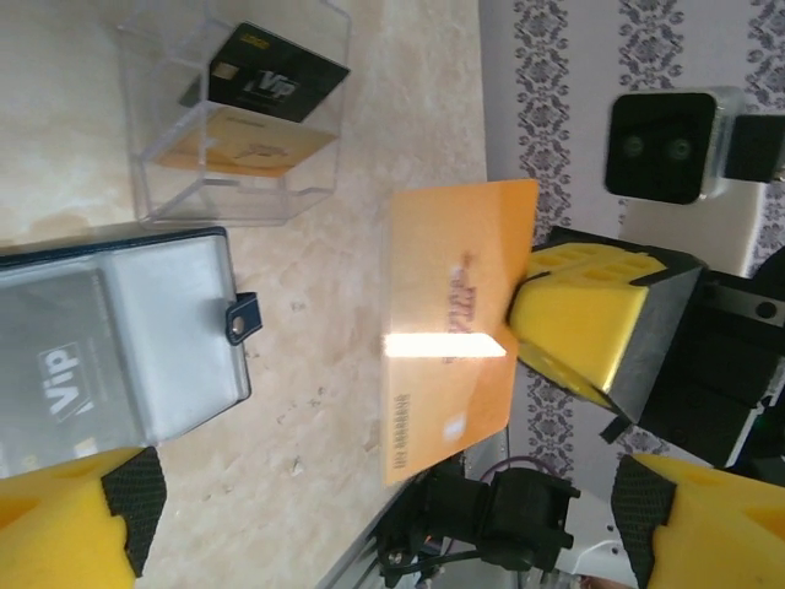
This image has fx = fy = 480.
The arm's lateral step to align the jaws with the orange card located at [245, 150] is 0.076 meters left.
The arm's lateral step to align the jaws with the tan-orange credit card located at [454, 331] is 0.019 meters right.
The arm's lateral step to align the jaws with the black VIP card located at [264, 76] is 0.063 meters left.
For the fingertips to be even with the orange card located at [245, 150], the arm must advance 0.195 meters.
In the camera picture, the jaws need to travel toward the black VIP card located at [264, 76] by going up.
